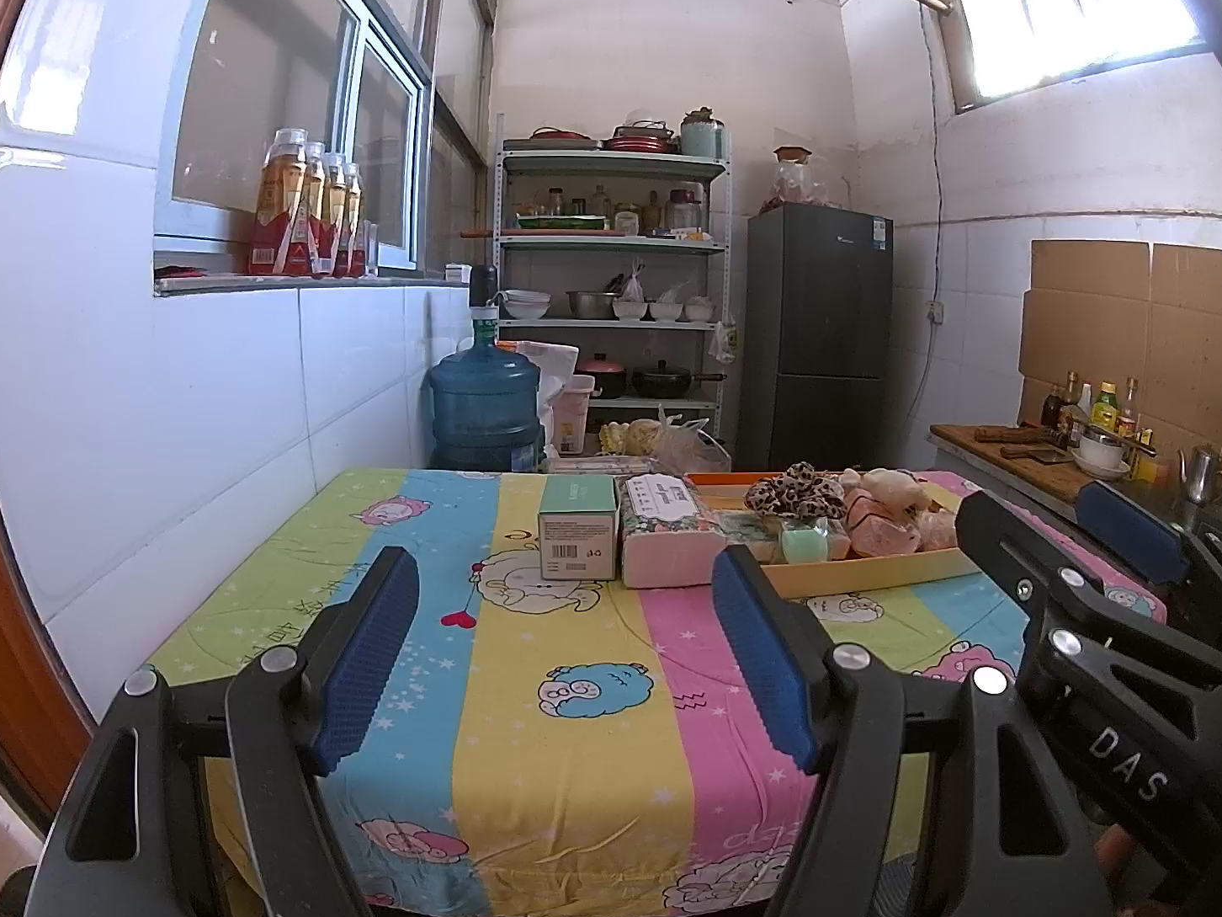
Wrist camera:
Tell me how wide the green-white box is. ~6.6 cm
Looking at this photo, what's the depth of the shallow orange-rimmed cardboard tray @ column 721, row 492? ~60.2 cm
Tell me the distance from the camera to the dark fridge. ~188.1 cm
